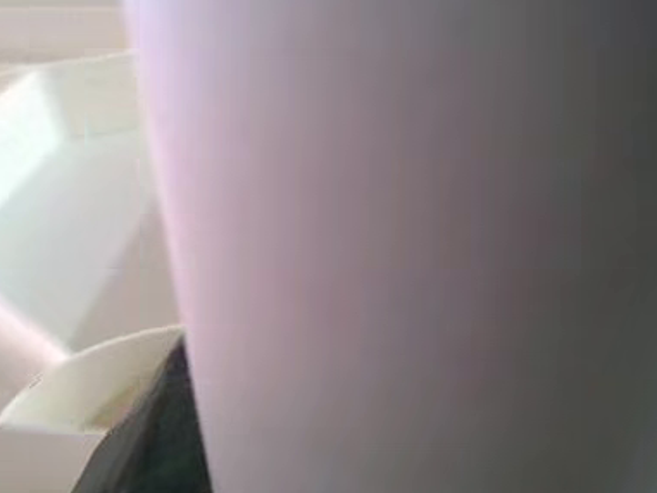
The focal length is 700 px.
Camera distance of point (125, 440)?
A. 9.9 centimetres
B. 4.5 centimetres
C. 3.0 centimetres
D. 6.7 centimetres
D
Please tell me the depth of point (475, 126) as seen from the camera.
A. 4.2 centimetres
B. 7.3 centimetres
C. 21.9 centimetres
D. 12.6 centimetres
A
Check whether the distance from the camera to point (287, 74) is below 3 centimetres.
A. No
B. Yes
A
